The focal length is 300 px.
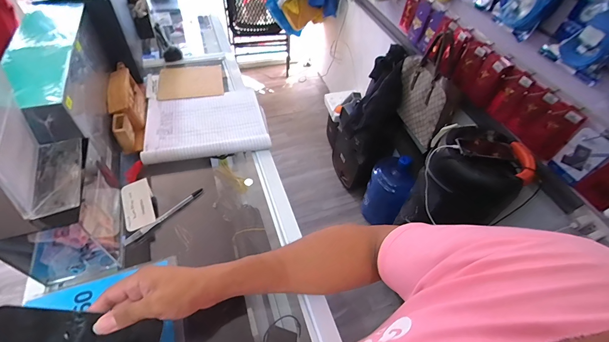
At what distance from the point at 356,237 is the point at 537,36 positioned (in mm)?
868

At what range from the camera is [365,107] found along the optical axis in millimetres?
1413

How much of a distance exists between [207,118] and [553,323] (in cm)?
64.8

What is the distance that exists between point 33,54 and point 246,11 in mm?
1873

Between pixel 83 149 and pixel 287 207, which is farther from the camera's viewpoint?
pixel 287 207

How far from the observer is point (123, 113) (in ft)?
1.891

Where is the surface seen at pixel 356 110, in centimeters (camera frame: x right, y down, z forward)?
(25.4, -29.3, 144.8)

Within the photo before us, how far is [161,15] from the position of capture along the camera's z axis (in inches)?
52.86

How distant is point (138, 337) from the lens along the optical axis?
356mm

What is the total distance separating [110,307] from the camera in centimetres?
35.7

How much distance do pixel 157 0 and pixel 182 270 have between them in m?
1.465

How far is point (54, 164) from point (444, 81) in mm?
1133

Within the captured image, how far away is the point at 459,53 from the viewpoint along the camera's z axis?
1057mm

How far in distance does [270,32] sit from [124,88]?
183.0cm

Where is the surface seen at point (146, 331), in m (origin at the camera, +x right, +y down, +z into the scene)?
(-0.192, 0.195, 0.363)

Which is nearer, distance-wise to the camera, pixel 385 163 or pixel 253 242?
pixel 253 242

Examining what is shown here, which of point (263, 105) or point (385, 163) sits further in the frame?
point (263, 105)

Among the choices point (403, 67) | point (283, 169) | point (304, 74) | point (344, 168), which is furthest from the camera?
point (304, 74)

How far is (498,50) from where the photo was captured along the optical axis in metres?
0.978

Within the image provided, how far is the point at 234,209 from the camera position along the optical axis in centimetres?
79.5

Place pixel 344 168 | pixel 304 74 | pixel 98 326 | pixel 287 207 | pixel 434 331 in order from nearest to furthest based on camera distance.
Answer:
pixel 434 331 < pixel 98 326 < pixel 287 207 < pixel 344 168 < pixel 304 74

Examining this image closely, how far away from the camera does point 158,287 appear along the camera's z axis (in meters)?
0.347

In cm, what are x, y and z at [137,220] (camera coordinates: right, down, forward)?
(-28.1, 8.3, 50.1)
